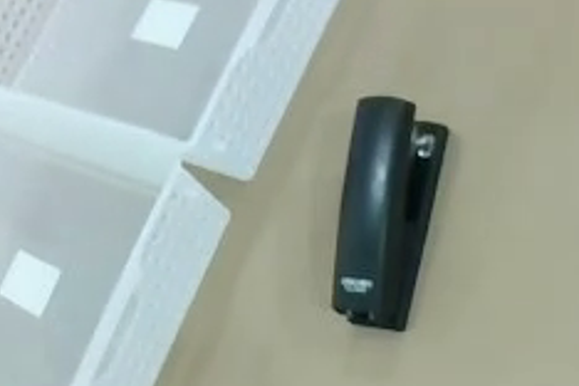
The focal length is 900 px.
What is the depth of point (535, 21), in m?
0.494
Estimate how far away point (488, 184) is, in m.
0.477
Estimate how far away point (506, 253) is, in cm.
46.2
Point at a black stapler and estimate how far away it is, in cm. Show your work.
Position in the image: (394, 154)
Opposite edges: (362, 325), (406, 102)
Apparent size = √((406 − 362)² + (325 − 102)²) = 227 px
True size ≈ 11.6 cm
Depth = focal length × true size / apparent size = 900 × 11.6 / 227 = 46.0 cm
